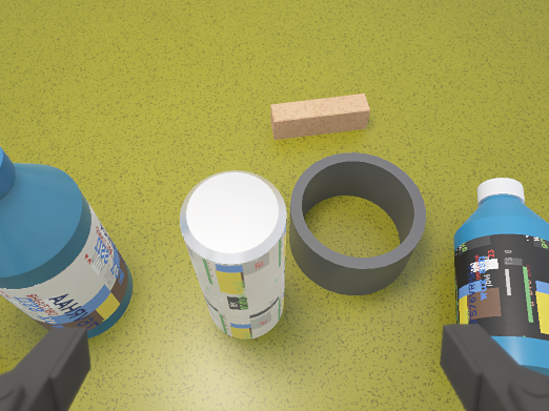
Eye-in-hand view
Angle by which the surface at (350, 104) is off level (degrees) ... 0°
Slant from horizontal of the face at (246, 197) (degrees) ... 0°
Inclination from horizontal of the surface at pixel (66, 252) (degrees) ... 89°
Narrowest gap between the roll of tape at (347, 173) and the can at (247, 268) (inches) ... 0.8 in
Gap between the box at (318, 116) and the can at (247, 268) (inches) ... 4.8 in
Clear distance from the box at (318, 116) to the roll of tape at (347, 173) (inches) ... 2.2 in
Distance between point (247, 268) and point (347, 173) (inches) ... 6.4 in
